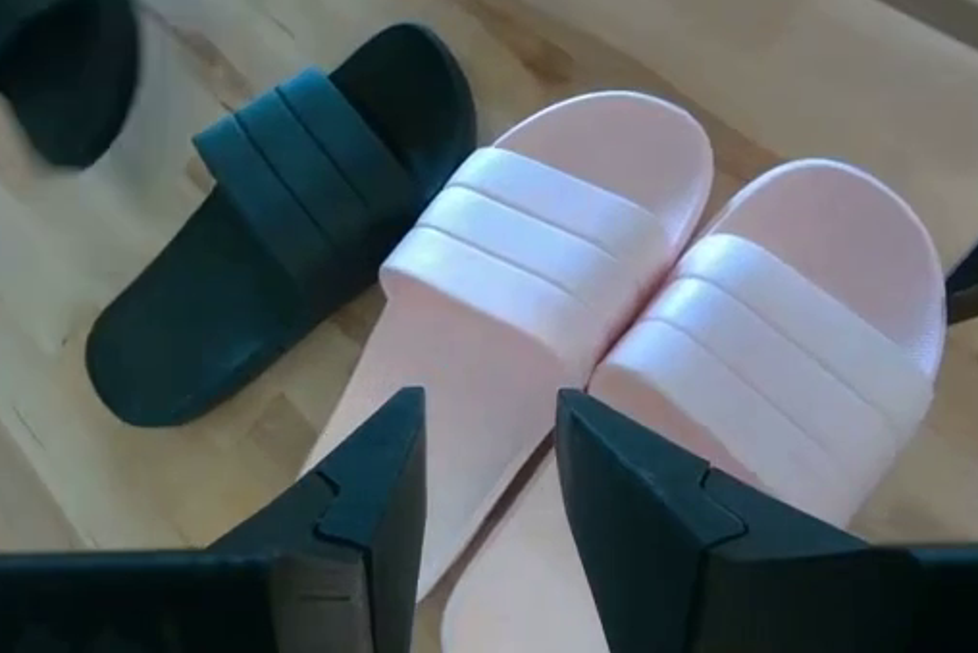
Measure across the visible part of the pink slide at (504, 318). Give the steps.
Real size ≈ 9.0 cm
Edge pixels: (401, 243), (586, 378)
Size in the image = √((586 - 401)² + (378 - 243)²) = 229 px
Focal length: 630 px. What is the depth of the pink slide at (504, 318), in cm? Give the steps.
Distance = focal length · real size / size in the image = 630 · 9.0 / 229 = 24.8 cm
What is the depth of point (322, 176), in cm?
27.4
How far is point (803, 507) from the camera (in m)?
0.20
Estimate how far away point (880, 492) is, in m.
0.24
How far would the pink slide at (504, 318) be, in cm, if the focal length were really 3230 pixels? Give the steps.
Distance = focal length · real size / size in the image = 3230 · 9.0 / 229 = 126.9 cm
